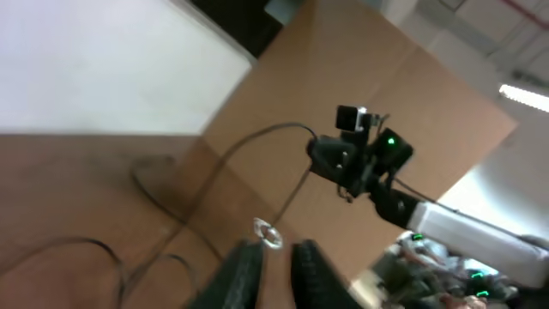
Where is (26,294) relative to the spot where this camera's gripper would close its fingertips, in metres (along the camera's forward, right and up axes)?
(0.237, -0.301, -0.135)

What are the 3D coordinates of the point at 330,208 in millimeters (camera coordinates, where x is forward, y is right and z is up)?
(1025, 198, -196)

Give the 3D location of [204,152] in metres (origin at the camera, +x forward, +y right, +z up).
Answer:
(1.064, -0.276, 0.009)

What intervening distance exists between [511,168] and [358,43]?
2636 mm

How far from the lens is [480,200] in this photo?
2.73m

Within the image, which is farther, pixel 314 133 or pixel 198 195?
pixel 314 133

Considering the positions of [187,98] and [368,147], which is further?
[187,98]

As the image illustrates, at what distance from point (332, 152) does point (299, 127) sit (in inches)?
24.70

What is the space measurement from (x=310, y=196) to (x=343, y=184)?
0.63 meters

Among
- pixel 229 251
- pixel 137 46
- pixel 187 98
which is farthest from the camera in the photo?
pixel 187 98

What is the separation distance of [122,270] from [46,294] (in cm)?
10.5

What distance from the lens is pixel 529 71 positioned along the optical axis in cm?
245.7

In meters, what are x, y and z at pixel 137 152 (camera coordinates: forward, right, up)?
(0.744, -0.373, 0.007)

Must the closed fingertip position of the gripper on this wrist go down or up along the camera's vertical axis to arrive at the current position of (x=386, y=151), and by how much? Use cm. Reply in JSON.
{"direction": "up", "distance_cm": 3.9}

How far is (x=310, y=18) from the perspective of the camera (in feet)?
3.29

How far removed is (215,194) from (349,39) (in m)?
0.70

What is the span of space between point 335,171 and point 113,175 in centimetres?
48.1

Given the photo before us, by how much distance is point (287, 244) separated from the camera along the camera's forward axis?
93.8 centimetres

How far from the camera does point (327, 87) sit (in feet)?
3.29

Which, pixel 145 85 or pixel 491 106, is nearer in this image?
pixel 145 85

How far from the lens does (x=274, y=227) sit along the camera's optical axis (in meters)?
0.98

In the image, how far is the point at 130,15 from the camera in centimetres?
53.9

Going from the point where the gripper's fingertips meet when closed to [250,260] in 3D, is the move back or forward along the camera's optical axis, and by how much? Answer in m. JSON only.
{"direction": "back", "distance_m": 0.019}

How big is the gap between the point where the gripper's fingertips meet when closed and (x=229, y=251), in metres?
0.63

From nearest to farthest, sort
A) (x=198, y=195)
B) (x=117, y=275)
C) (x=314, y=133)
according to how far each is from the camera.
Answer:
(x=117, y=275)
(x=198, y=195)
(x=314, y=133)

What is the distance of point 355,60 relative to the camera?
97.5cm

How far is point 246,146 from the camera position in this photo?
1.09m
